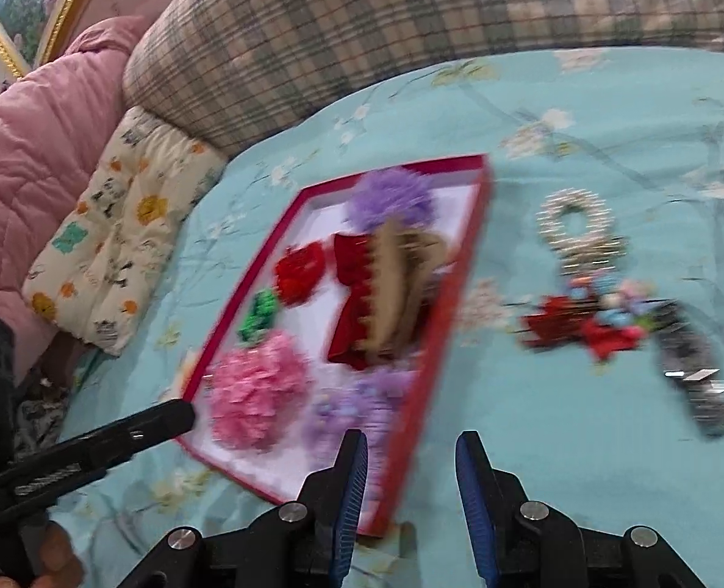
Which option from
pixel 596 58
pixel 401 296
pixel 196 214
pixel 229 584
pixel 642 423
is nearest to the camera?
pixel 229 584

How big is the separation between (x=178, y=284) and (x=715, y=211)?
62.1 centimetres

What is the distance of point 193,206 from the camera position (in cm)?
63.7

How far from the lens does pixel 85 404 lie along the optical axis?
1.611ft

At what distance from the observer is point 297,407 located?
24.7 cm

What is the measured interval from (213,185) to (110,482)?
1.735ft

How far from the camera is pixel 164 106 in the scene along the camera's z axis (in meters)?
0.598

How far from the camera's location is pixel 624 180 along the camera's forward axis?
0.739 feet

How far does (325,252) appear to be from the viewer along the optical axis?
338 millimetres

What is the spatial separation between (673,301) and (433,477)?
16.5 cm

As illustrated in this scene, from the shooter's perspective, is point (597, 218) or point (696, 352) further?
point (597, 218)

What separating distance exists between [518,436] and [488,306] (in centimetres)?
9.0

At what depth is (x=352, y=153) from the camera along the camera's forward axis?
1.367 ft

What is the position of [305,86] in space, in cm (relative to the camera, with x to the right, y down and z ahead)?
(-9.1, -31.4, 50.3)

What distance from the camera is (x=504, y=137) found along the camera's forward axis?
1.030ft

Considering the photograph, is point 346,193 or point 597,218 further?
point 346,193

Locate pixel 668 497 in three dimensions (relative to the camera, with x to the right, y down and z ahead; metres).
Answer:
(0.129, 0.083, 0.102)

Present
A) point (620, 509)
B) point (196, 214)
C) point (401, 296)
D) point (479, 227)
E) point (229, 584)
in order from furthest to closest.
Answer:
point (196, 214) > point (479, 227) > point (401, 296) > point (620, 509) > point (229, 584)

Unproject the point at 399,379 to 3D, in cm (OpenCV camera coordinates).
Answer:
(2.0, 4.4, 19.3)

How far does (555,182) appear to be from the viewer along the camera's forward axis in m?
0.266

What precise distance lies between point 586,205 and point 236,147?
0.611m

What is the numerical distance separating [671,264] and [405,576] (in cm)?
22.8

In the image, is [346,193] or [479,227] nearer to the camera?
[479,227]
